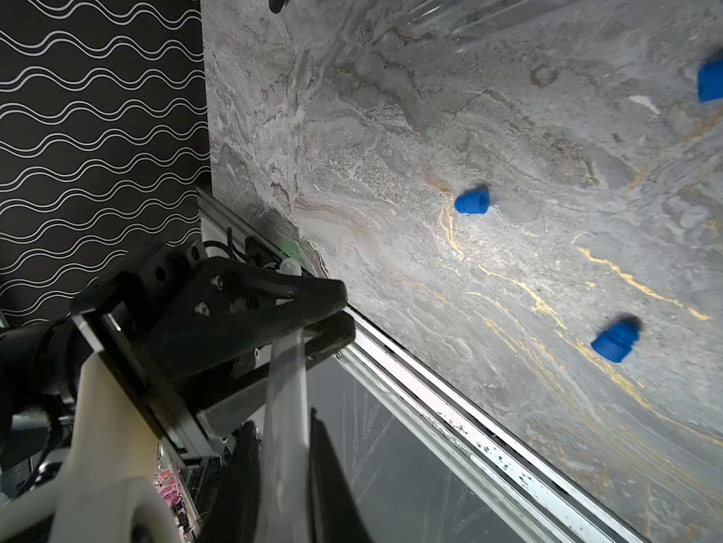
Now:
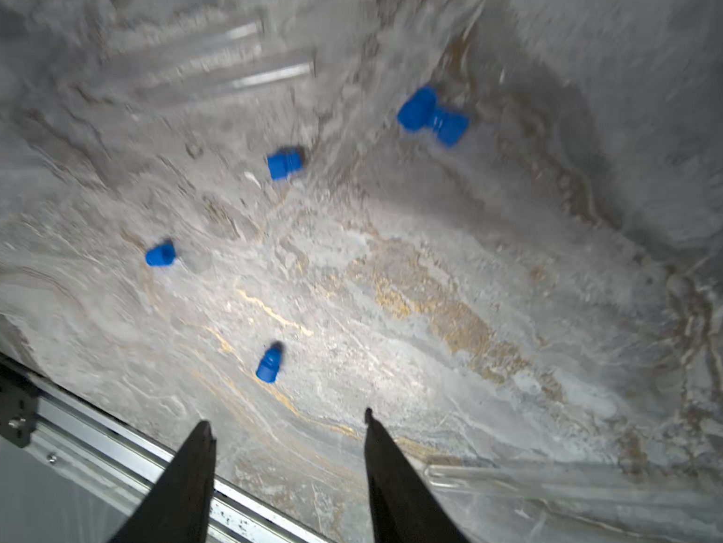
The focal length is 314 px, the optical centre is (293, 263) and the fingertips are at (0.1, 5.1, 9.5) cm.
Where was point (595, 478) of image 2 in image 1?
out of view
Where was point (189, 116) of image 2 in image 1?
[545, 31]
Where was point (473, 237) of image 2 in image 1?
out of view
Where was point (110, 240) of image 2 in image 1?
[411, 185]
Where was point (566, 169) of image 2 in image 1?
out of view
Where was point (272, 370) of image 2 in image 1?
[621, 349]
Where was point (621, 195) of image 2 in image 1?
out of view
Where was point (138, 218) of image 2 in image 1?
[447, 162]
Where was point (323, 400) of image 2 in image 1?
[705, 405]
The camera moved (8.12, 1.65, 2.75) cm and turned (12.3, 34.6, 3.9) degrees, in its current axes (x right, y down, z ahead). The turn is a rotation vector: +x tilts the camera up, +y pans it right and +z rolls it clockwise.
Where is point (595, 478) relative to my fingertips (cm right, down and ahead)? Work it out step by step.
Same point in image 1: out of view, so can't triangulate
Estimated depth: about 19.5 cm
Right of the camera: about 18.8 cm
Down from the camera: about 12.5 cm
Offset = (right, down, depth) - fingertips = (18.8, 12.5, 19.5) - (0.1, 5.1, 9.5) = (18.7, 7.4, 10.0) cm
If I closed now, would that point be between the fingertips? no
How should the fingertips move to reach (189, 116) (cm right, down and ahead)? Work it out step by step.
Same point in image 1: (545, 31)
Lens distortion: small
Without the rotation = (545, 31) rotated by (-12.3, -34.6, -3.9) degrees = (295, 150)
Parallax in x = 295 - 189 = 106 px
Pixels from centre = 295 - 293 = 2 px
Depth = (focal length * move right - pixels from centre * move ahead) / parallax = (314 * 8.12 - 2 * 2.75) / 106 = (2549.68 - 5.5) / 106 = 2544.18 / 106 = 24.0 cm
Right of the camera: about -7.9 cm
Down from the camera: about -10.4 cm
Offset = (right, down, depth) - fingertips = (-7.9, -10.4, 24.0) - (0.1, 5.1, 9.5) = (-8.0, -15.5, 14.5) cm
If I closed now, would that point be between the fingertips? no
